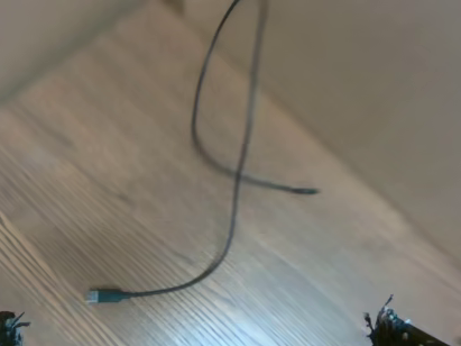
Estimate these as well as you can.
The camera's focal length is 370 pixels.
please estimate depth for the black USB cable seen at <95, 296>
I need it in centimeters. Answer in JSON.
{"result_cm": 42.2}
